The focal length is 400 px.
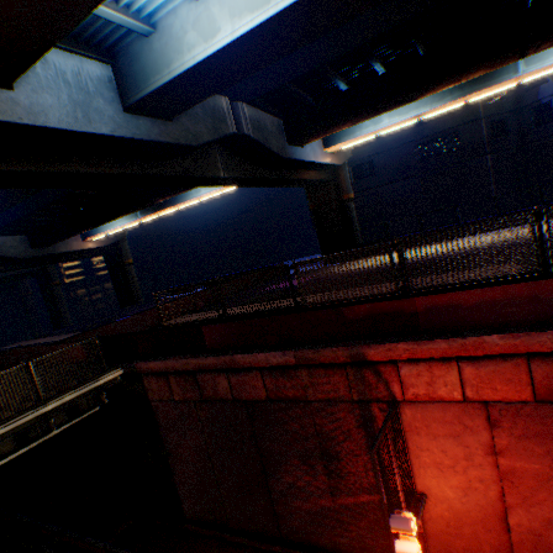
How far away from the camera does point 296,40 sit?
10779 mm

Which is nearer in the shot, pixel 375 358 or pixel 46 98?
pixel 375 358

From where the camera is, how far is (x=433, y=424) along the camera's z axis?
883 cm

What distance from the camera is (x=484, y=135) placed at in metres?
36.1

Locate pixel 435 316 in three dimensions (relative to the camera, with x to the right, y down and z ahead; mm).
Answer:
(3318, 886, 8593)

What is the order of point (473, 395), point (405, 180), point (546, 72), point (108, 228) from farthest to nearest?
point (405, 180) → point (108, 228) → point (546, 72) → point (473, 395)

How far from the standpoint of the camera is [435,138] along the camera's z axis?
37.8 meters

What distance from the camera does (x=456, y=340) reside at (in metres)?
8.14

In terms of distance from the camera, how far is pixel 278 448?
35.9 feet

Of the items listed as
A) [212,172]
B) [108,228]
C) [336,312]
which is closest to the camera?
[336,312]

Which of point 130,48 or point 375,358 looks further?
point 130,48

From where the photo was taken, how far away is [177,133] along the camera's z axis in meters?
13.8

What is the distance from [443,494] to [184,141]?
42.8 ft

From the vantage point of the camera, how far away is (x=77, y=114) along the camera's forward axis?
407 inches

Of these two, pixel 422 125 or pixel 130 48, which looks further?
pixel 422 125

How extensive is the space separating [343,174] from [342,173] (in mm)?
134

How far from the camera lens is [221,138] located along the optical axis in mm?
16623

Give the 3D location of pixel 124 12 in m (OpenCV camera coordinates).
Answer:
(-3.79, -6.44, 9.98)

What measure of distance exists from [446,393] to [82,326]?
30438 mm

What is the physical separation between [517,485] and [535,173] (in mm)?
35618

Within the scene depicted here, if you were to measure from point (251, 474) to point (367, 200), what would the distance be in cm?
3429

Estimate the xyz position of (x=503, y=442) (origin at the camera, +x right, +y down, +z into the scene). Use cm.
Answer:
(462, 345, 826)

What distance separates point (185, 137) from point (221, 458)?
10969 millimetres
